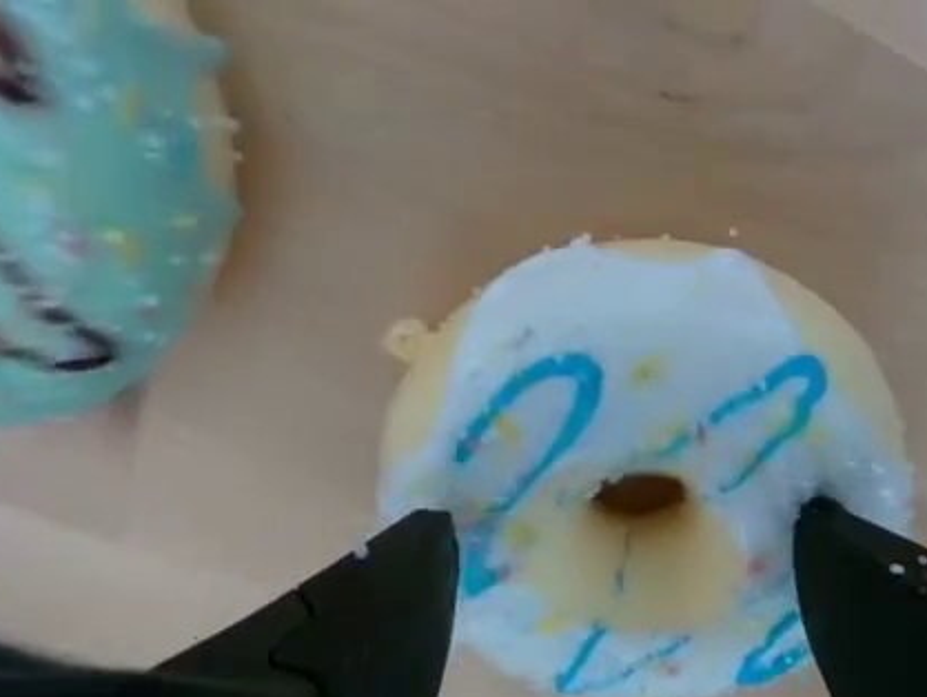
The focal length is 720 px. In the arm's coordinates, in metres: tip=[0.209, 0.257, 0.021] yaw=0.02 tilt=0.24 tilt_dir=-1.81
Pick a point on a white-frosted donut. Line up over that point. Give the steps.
White-frosted donut: at (644, 500)
Spot straight below the gripper: (625, 480)
Error right in the picture ≈ 0.003 m
Error up in the picture ≈ -0.005 m
Picture right, in the arm's axes = (cos(yaw), sin(yaw)) = (cos(0.02), sin(0.02)) = (1.000, 0.020)
Picture up, in the arm's axes = (-sin(yaw), cos(yaw)) = (-0.020, 1.000)
Move = error right * picture right + error up * picture up = 0.003 * (1.000, 0.020) + (-0.005) * (-0.020, 1.000) = (0.003, -0.005) m
Target = tip + move = (0.209, 0.257) + (0.003, -0.005) = (0.212, 0.252) m
Length of the move = sqrt(0.003^2 + (-0.005)^2) = 0.006 m
Lined up before moving (within 0.02 m)? 0.006 < 0.02, so yes
